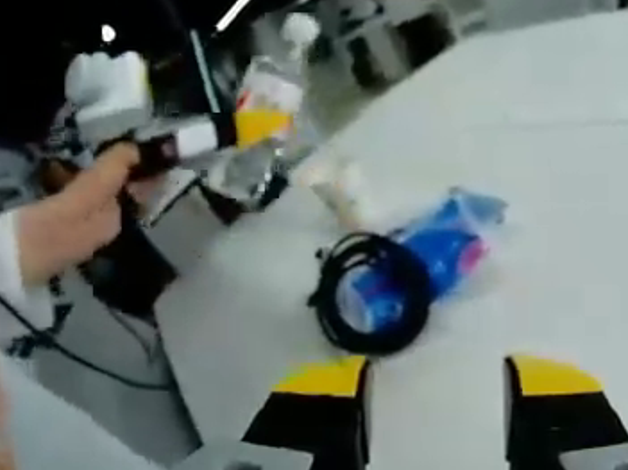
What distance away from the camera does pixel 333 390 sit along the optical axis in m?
0.091

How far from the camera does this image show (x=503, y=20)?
0.952 meters

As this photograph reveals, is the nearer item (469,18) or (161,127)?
(161,127)

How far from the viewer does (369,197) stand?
51.1 cm

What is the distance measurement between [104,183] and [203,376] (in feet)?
0.918

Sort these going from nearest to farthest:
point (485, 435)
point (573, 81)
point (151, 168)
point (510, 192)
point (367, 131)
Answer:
point (485, 435)
point (151, 168)
point (510, 192)
point (573, 81)
point (367, 131)

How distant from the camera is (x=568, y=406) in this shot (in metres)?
0.069

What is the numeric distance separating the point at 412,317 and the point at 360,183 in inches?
8.98

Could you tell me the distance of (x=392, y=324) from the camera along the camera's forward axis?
1.045 feet

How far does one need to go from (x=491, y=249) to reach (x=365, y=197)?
0.676 feet

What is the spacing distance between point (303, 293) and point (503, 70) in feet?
1.984

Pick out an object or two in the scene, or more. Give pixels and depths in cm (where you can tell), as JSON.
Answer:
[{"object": "coiled black cable", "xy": [369, 288]}, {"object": "blue plastic packet", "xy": [441, 245], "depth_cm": 32.3}, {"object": "white power strip", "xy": [609, 109], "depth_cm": 35.7}, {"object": "paper cup", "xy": [339, 188], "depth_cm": 47.5}, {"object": "water bottle", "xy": [265, 117]}]

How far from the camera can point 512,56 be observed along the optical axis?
27.55 inches

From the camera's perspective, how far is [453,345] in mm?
278

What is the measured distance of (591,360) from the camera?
19.1 cm

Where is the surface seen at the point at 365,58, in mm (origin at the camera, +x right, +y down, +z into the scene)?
(586, -2285, 4518)

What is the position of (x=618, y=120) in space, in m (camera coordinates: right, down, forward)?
(0.360, -0.134, 0.333)
